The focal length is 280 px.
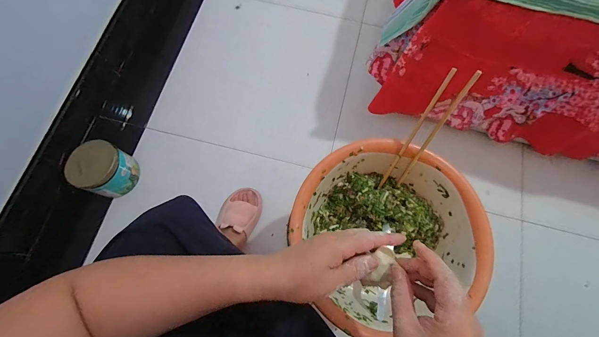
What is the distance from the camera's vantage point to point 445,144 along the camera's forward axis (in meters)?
0.98

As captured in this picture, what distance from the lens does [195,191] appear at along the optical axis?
0.84 m

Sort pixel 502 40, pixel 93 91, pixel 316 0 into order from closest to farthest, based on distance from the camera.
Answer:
1. pixel 502 40
2. pixel 93 91
3. pixel 316 0

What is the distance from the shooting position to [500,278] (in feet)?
2.75

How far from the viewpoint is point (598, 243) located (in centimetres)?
82.1

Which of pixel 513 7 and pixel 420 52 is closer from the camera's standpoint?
pixel 513 7

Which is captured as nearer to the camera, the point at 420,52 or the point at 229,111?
the point at 420,52

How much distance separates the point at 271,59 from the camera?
97.9 cm

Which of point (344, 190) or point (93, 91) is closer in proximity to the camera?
point (344, 190)

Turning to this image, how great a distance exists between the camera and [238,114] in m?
0.92

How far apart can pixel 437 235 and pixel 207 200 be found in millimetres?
622

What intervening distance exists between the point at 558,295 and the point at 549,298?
0.098ft

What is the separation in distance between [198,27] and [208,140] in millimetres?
441

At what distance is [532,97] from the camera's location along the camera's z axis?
67.8 centimetres

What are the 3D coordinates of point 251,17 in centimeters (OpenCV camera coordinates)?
(-17.5, -55.2, 102.6)

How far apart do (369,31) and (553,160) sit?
72.4 cm

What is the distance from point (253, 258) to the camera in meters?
0.29

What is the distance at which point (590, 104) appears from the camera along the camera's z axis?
0.65m

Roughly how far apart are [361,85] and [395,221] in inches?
23.77

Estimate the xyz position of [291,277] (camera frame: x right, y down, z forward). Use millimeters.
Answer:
(-8, 102, 263)

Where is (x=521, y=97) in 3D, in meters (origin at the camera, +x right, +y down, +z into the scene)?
(0.552, -0.176, 0.696)

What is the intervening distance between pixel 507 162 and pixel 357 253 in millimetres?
889

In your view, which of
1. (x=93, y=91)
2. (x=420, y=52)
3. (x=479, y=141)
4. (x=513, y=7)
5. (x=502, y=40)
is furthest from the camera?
(x=479, y=141)
